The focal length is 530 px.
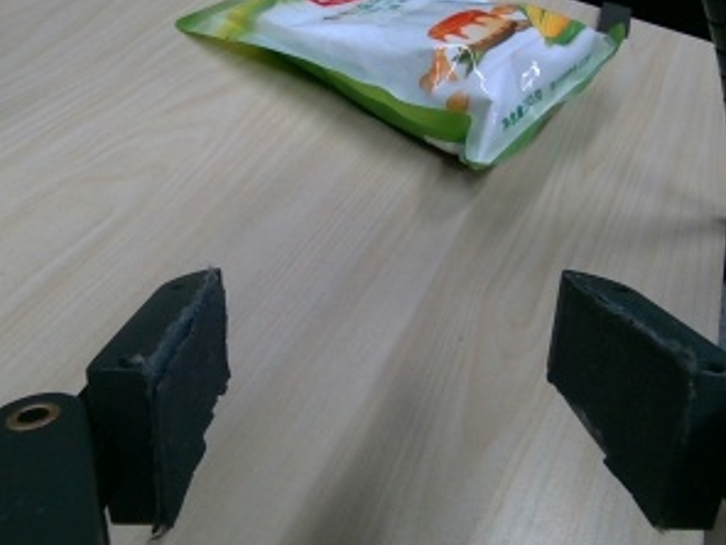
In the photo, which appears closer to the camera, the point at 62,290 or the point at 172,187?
the point at 62,290

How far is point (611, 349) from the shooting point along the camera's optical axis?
8.4 centimetres

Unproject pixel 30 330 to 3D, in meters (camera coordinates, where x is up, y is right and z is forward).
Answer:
(-0.019, -0.111, 0.173)

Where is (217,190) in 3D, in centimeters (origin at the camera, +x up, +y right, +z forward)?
(3.5, -6.2, 22.4)

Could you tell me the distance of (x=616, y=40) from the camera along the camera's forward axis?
10.99 inches

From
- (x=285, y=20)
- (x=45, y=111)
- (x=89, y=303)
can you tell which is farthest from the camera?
(x=285, y=20)

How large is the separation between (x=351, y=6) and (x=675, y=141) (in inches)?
7.45

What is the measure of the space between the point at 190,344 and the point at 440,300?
133 mm

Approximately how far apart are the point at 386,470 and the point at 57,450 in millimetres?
115

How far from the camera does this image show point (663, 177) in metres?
0.266

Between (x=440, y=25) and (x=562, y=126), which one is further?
(x=562, y=126)

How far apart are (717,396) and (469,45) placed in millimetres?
205

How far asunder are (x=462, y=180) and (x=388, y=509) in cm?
14.9

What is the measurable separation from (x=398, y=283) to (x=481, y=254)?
40 mm

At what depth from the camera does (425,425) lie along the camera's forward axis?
0.557ft

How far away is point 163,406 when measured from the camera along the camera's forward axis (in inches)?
2.74

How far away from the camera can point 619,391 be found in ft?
0.271

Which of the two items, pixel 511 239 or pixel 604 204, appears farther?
pixel 604 204

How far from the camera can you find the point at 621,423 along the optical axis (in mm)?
82

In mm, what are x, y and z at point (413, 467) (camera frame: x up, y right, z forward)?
(-59, 15, 161)

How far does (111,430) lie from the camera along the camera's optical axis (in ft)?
0.224

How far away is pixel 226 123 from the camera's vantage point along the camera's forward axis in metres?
0.252

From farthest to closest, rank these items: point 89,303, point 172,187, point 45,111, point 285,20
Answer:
1. point 285,20
2. point 45,111
3. point 172,187
4. point 89,303
